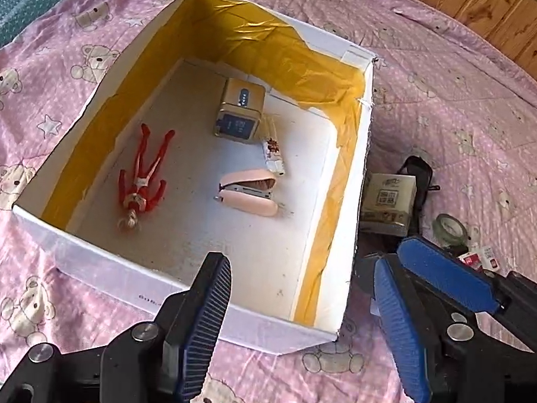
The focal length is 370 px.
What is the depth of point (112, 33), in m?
0.408
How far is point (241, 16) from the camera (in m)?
0.384
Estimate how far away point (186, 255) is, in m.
0.323
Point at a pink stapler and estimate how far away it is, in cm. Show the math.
Pixel: (247, 191)
Edge pixels: (218, 192), (271, 192)
Apparent size = 271 − 218 = 53 px
Physical size ≈ 5.3 cm
Depth = focal length × physical size / apparent size = 370 × 5.3 / 53 = 37.0 cm
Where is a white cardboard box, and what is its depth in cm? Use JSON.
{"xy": [290, 296], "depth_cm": 33.5}
